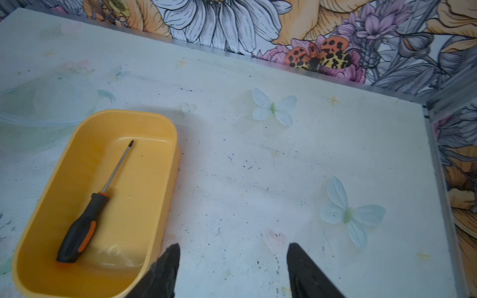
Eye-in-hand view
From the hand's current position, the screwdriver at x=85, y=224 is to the left.
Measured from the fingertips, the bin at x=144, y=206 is 246 millimetres away.
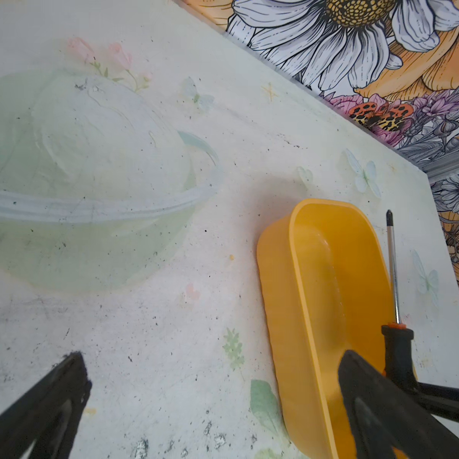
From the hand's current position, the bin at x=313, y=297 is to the right.
